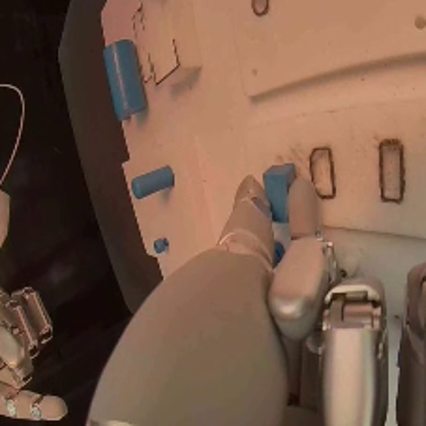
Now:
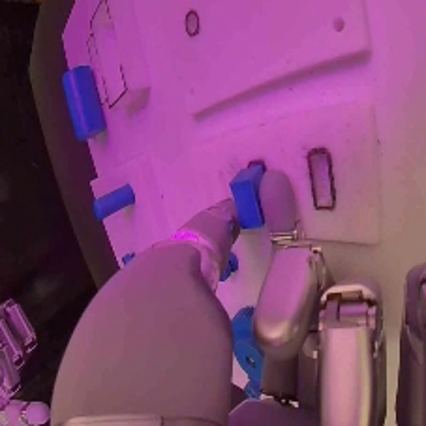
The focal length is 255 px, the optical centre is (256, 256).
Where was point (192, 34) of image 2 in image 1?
[259, 14]
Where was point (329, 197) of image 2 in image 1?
[397, 190]
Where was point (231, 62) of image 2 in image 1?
[303, 45]
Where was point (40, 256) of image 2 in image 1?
[58, 240]
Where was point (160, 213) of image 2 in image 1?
[201, 198]
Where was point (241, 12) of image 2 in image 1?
out of view
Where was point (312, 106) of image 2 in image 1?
[385, 97]
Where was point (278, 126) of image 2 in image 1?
[350, 114]
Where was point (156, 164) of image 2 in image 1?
[202, 147]
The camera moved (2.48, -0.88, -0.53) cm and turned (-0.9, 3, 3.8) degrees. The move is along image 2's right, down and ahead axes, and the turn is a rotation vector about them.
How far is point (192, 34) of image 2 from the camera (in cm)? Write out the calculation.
In image 1: (259, 14)
Lens distortion: too large to triangulate
Depth: about 12.0 cm
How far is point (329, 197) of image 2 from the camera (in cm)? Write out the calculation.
In image 1: (397, 190)
Lens distortion: too large to triangulate
Depth: about 11.6 cm
